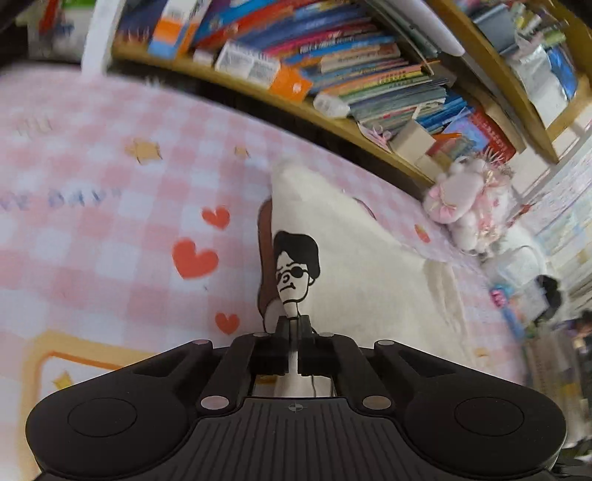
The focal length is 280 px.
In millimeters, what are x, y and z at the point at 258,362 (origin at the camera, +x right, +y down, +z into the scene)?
(-14, 39, 93)

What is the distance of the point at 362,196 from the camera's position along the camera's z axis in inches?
14.96

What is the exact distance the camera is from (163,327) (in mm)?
151

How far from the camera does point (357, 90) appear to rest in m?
0.420

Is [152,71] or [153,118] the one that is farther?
[152,71]

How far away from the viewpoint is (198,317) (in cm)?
16.7

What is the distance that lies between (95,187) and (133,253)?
0.073 metres

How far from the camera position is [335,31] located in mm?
326

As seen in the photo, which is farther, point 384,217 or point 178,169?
point 384,217

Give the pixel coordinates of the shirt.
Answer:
[370, 266]

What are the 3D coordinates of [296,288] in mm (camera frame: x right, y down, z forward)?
(0, 22, 177)

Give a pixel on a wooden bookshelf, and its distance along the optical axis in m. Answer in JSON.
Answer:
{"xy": [336, 125], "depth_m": 0.405}

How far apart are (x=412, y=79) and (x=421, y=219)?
26.6cm

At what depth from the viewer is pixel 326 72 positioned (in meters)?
0.399

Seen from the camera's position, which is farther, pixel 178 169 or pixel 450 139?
pixel 450 139

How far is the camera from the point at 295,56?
36.0cm

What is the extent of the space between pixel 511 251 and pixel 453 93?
37.3cm

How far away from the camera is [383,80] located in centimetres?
40.5

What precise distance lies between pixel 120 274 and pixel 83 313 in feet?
0.123
